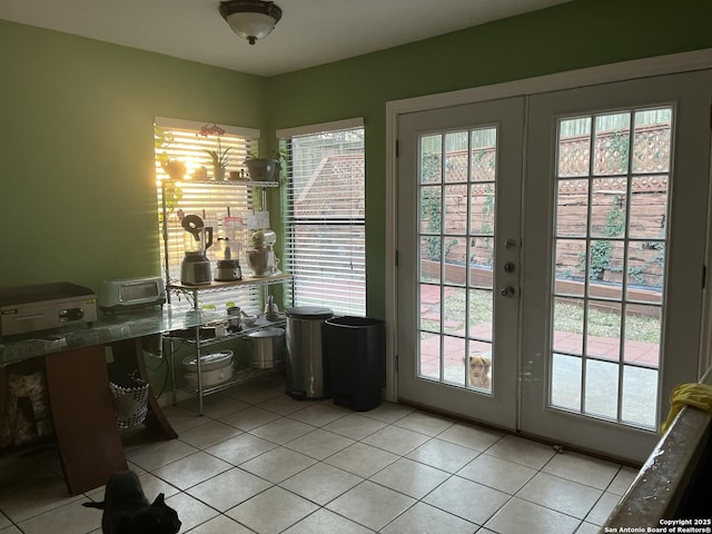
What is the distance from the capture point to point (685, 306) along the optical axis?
8.73ft

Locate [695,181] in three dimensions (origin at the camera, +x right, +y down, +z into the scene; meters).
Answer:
(1.63, -0.41, 2.58)

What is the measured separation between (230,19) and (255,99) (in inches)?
61.7

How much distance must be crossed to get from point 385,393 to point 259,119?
2390mm

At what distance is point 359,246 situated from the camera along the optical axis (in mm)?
4031

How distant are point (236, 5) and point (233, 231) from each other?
1.85 metres

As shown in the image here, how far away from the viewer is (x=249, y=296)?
4.48 m

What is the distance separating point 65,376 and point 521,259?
2563 millimetres

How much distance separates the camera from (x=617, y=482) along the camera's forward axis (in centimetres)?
271

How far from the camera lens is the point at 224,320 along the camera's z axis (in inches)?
153

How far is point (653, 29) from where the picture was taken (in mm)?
2650

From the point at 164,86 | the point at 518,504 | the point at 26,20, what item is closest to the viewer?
the point at 518,504

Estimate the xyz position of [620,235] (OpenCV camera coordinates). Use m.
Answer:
(1.38, -0.17, 2.81)

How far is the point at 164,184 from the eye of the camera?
12.0ft

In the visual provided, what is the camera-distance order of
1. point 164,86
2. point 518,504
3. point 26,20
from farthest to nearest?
point 164,86 → point 26,20 → point 518,504

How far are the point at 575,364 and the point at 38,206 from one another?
10.6 feet

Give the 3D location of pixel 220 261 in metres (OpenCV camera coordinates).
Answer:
(-0.97, -0.04, 3.85)

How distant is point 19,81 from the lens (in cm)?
306

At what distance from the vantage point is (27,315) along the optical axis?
2.74 meters

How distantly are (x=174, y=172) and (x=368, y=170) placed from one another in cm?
133

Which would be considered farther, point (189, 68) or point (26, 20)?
point (189, 68)

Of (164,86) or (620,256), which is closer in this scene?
(620,256)

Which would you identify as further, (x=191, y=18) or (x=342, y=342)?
(x=342, y=342)
